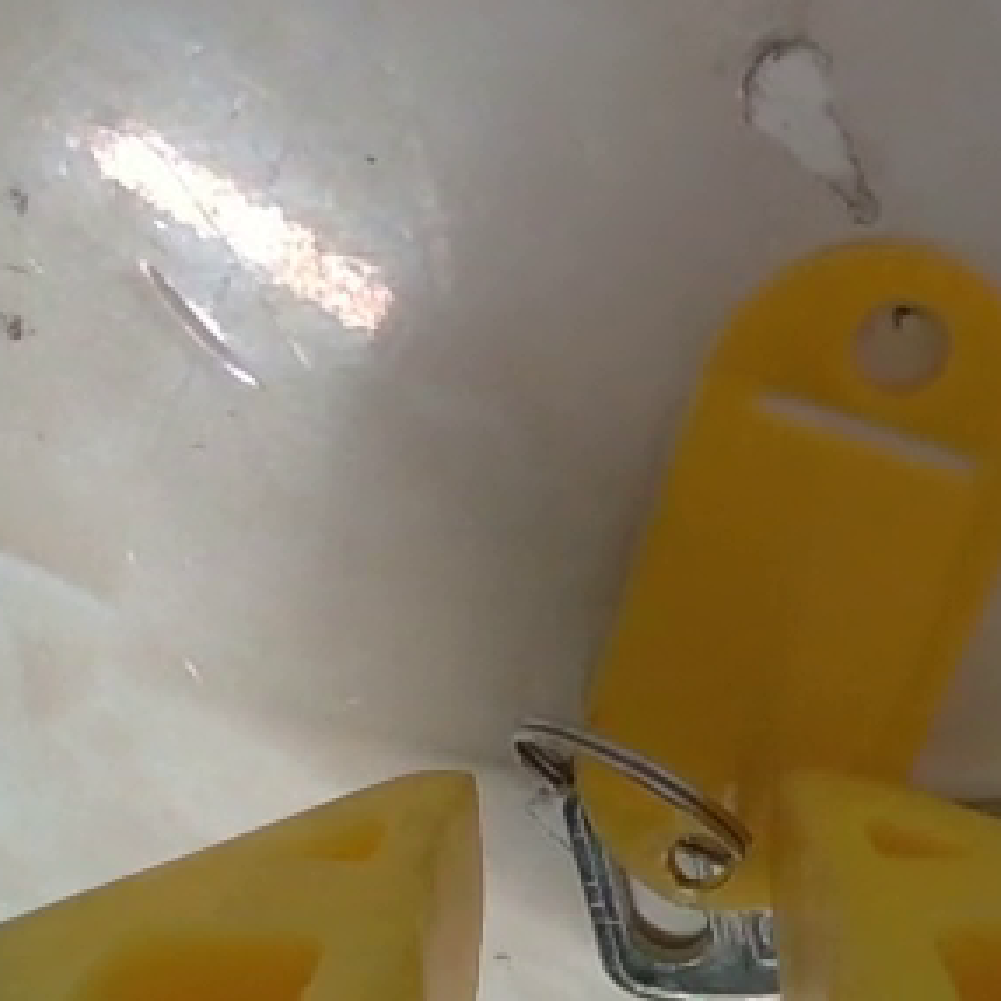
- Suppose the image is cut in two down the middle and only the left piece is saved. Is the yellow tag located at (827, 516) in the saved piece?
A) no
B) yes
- A
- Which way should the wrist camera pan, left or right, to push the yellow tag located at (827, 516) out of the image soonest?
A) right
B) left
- B
